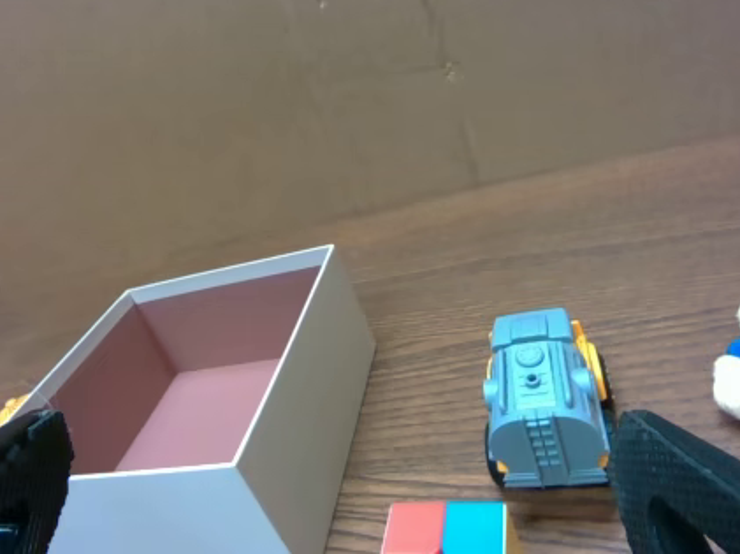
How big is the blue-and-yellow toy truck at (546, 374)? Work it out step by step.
True size ≈ 8.3 cm
Edges: (545, 310), (550, 488)
Apparent size = sqrt((550 - 545)^2 + (488 - 310)^2) = 178 px
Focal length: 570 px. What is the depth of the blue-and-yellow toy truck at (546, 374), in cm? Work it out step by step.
Depth = focal length * true size / apparent size = 570 * 8.3 / 178 = 26.6 cm
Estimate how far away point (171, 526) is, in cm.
28.1
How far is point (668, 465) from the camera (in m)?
0.08
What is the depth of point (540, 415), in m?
0.24
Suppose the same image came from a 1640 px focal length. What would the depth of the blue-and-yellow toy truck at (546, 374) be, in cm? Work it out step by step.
Depth = focal length * true size / apparent size = 1640 * 8.3 / 178 = 76.5 cm
